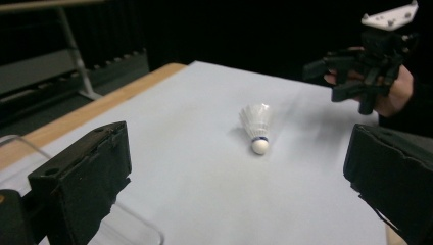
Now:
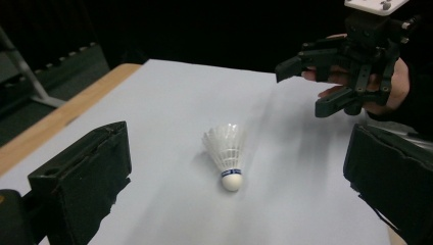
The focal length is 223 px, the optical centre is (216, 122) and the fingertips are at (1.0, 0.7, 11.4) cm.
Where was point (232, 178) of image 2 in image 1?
[260, 143]
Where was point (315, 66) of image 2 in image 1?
[335, 70]
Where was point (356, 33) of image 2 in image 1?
[369, 44]
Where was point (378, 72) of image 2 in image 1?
[384, 74]
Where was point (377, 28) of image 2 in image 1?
[384, 39]
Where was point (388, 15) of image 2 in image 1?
[393, 31]
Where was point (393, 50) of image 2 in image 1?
[398, 58]
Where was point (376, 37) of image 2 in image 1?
[383, 46]
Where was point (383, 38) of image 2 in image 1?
[389, 48]
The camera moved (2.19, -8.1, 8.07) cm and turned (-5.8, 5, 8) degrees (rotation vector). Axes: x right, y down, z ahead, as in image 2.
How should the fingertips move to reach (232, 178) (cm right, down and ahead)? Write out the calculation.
In image 1: (260, 143)
Lens distortion: small
With the camera's turn undone = (260, 143) rotated by (5.8, -5, -8) degrees = (241, 115)
Shift in y = 115 - 178 = -63 px
Pixels from centre = 115 - 122 = -7 px
Depth = (focal length * move down - pixels from centre * move ahead) / shift = (223 * (-8.1) - (-7) * 8.07) / (-63) = (-1806.3 - (-56.49)) / (-63) = -1749.81 / (-63) = 27.8 cm
Right of the camera = (x - centre x) * depth / focal length = (232 - 216) * 27.8 / 223 = 2.0 cm
Down from the camera = (y - centre y) * depth / focal length = (178 - 122) * 27.8 / 223 = 7.0 cm
From the fingertips = (right, down, depth) - fingertips = (2.0, 7.0, 27.8) - (1.0, 0.7, 11.4) = (1.0, 6.3, 16.4) cm
Is that point where the fingertips would close? no
